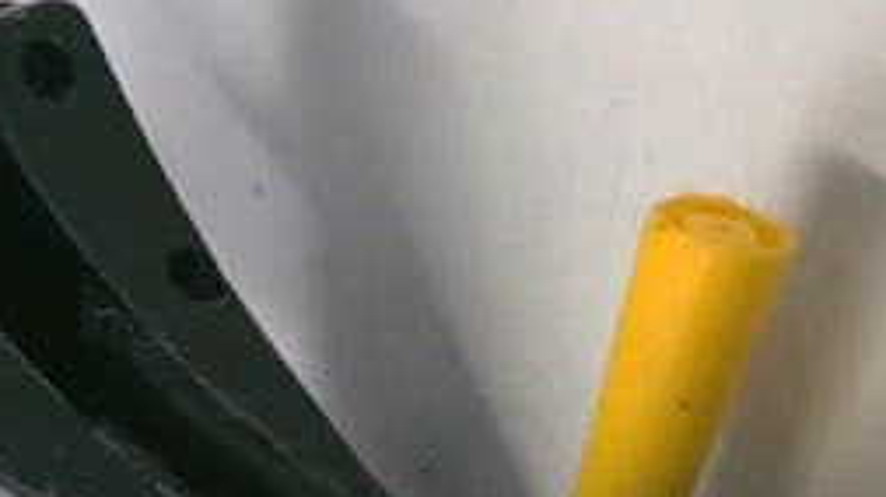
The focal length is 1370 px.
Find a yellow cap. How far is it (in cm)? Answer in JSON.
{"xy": [709, 260], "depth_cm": 10.8}
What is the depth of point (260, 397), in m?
0.18
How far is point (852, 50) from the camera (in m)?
0.12
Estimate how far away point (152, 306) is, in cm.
17.4
